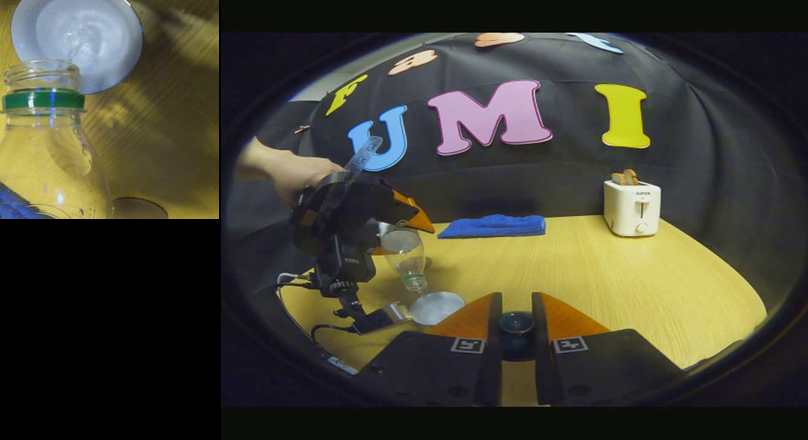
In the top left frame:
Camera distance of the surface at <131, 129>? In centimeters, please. Around 16.1 cm
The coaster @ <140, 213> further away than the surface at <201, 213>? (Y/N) Y
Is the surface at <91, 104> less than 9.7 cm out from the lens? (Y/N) N
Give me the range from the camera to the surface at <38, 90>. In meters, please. Around 0.075 m
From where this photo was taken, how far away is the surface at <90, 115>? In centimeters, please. Around 16.7 cm
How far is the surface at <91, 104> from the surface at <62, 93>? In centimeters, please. Around 8.2 cm
